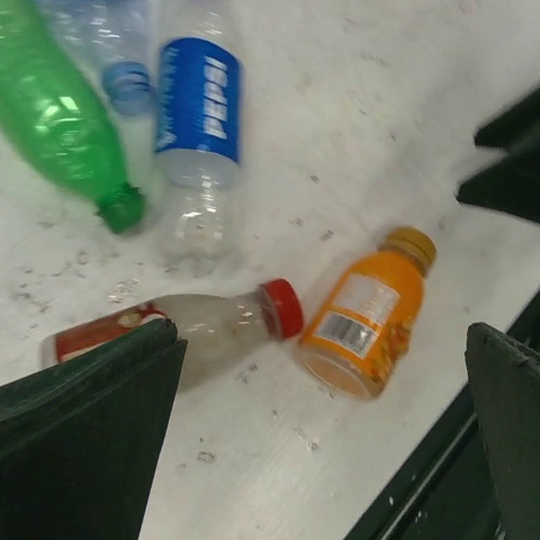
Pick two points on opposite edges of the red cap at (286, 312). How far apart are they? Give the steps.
Physical size ≈ 3.8 cm
Edge pixels: (275, 279), (294, 334)
Size in the image = √((294 − 275)² + (334 − 279)²) = 58 px
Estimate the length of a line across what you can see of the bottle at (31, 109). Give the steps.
Physical size ≈ 5.6 cm
Edge pixels: (4, 132), (79, 72)
Size in the image = √((79 − 4)² + (132 − 72)²) = 96 px
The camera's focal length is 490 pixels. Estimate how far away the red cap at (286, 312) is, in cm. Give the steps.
Distance from the camera = focal length × physical size ÷ size in the image = 490 × 3.8 ÷ 58 = 32.1 cm
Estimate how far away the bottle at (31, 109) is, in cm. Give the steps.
Distance from the camera = focal length × physical size ÷ size in the image = 490 × 5.6 ÷ 96 = 28.6 cm
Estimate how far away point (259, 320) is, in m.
0.305
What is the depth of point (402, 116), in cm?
39.9
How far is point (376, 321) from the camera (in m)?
0.296
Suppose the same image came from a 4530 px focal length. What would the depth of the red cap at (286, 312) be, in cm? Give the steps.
Distance from the camera = focal length × physical size ÷ size in the image = 4530 × 3.8 ÷ 58 = 296.8 cm
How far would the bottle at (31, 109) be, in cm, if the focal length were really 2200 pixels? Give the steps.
Distance from the camera = focal length × physical size ÷ size in the image = 2200 × 5.6 ÷ 96 = 128.3 cm
